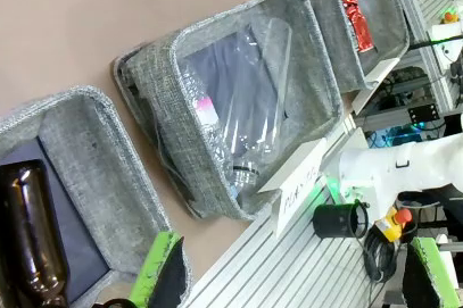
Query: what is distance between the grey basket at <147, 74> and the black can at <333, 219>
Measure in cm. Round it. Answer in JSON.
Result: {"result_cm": 61}
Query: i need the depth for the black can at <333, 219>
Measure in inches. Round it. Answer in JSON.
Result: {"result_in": 35}
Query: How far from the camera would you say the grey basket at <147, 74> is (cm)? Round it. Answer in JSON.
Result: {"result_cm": 41}
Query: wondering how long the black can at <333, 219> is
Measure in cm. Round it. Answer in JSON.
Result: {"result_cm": 13}
